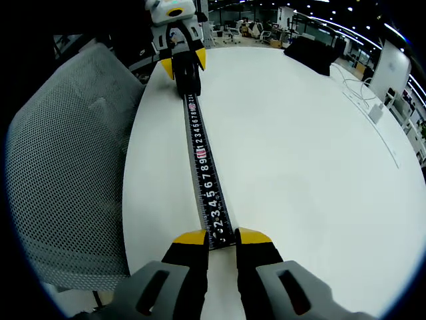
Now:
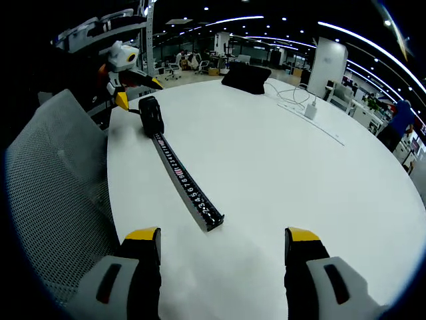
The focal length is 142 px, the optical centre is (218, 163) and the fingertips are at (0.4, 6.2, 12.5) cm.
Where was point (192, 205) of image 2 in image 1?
[199, 191]
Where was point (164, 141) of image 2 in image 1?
[196, 105]
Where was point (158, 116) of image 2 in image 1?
[194, 74]
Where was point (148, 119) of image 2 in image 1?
[181, 77]
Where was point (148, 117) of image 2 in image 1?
[182, 74]
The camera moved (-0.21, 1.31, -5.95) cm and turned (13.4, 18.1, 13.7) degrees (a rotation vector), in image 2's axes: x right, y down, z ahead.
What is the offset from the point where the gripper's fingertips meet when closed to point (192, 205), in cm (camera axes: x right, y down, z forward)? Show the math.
Match in image 1: (199, 191)
Lens distortion: small
With the camera's turn undone = (199, 191) rotated by (-13.4, -18.1, -13.7) degrees = (159, 243)
Parallax in y = 243 − 205 = 38 px
Pixels from centre = 243 − 163 = 80 px
Depth = (focal length × move down − pixels from centre × move ahead) / parallax = (142 × 1.31 − 80 × (-5.95)) / 38 = (186.02 − (-476)) / 38 = 662.02 / 38 = 17.4 cm
Right of the camera ≈ -3.3 cm
Down from the camera ≈ 5.3 cm
From the fingertips = (right, down, depth) − fingertips = (-3.3, 5.3, 17.4) − (0.4, 6.2, 12.5) = (-3.7, -0.9, 4.9) cm
Between the fingers? no
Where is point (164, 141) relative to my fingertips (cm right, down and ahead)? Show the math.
Match in image 1: (196, 105)
Lens distortion: too large to triangulate
Depth ≈ 27.7 cm
Right of the camera ≈ -11.4 cm
Down from the camera ≈ -4.8 cm
From the fingertips = (right, down, depth) − fingertips = (-11.4, -4.8, 27.7) − (0.4, 6.2, 12.5) = (-11.8, -11.0, 15.2) cm
Between the fingers? no
